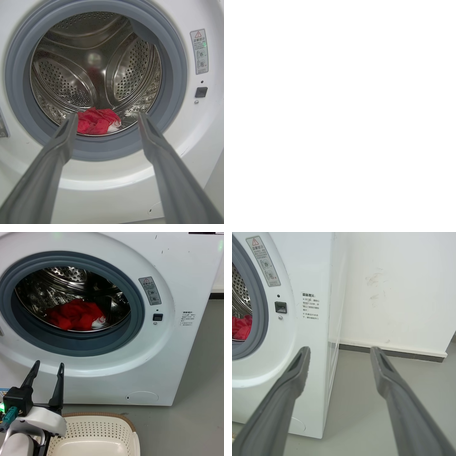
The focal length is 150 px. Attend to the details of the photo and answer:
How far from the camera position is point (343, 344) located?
1.012m

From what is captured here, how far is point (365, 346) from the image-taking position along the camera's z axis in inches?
39.30

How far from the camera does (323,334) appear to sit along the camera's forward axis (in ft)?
0.984

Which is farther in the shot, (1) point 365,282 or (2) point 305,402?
(1) point 365,282

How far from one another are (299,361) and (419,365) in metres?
0.995

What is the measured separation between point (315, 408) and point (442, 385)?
0.726m

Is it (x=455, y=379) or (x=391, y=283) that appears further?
(x=455, y=379)

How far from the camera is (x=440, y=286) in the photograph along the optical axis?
0.765 metres

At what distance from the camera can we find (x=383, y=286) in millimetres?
798

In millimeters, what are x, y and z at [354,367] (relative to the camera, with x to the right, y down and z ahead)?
(61, 137, 893)

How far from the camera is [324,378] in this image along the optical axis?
1.201ft

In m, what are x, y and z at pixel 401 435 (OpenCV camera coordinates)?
(0.025, 0.040, 0.067)

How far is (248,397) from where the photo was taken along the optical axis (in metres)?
0.435

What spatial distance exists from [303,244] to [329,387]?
43.7 centimetres

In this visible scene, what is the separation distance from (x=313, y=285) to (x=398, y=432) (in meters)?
0.240

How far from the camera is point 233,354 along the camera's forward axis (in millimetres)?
373

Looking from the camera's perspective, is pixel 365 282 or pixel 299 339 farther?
pixel 365 282

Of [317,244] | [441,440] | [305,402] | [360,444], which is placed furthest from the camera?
[360,444]

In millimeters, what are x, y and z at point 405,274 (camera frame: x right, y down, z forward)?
(304, -342, 755)

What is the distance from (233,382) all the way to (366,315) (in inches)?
27.80

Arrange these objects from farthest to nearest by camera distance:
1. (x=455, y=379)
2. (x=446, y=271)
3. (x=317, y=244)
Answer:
(x=455, y=379) → (x=446, y=271) → (x=317, y=244)

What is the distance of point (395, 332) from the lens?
0.929m

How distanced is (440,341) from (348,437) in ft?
2.481
